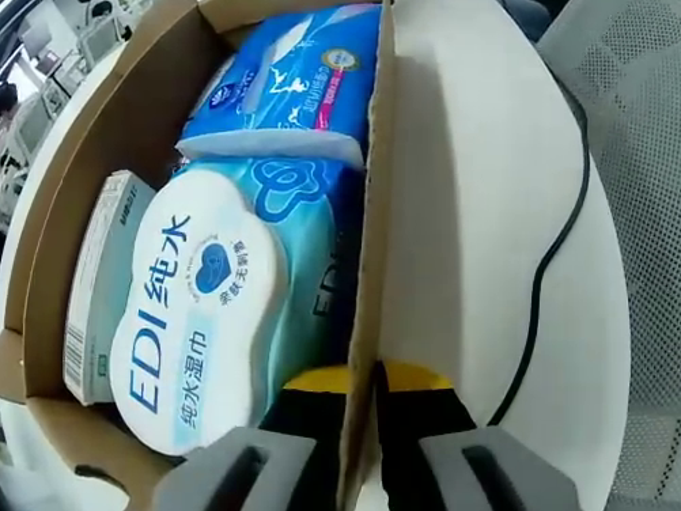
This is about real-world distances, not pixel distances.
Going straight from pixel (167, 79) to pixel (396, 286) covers 20.5cm.
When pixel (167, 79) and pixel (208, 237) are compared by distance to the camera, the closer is pixel (208, 237).
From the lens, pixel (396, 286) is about 13.2cm away.
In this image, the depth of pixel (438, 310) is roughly 12.4cm.
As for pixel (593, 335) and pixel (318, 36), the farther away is pixel (318, 36).
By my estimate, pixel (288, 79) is 11.4cm from the camera.
